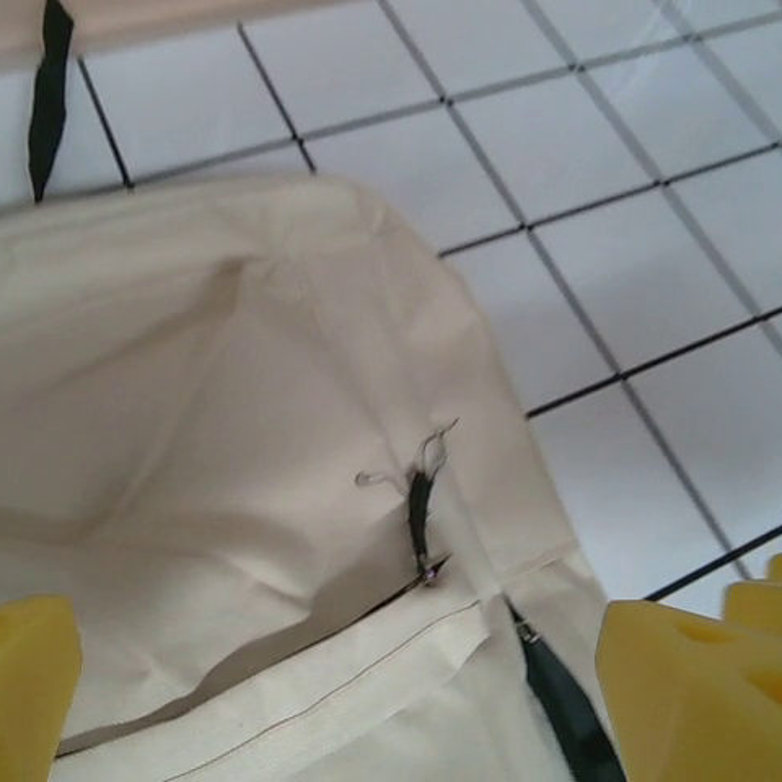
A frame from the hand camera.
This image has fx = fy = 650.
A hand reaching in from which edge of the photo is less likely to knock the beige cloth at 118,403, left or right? Right.
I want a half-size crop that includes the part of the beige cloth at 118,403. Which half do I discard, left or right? Right.
